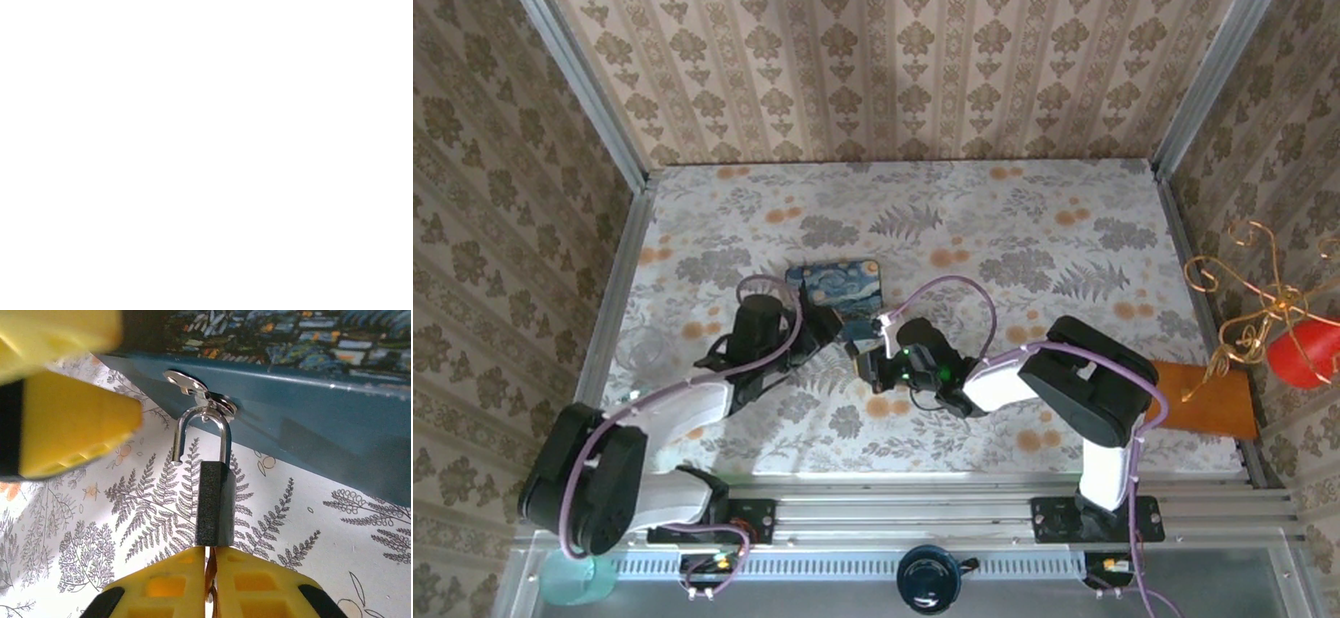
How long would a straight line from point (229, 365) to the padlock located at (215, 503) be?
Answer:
about 44 millimeters
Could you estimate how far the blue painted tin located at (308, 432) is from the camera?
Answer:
about 86 millimeters
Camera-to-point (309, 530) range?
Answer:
about 112 millimeters
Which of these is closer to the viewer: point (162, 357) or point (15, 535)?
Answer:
point (162, 357)
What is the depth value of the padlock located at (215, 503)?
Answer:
about 85 millimeters
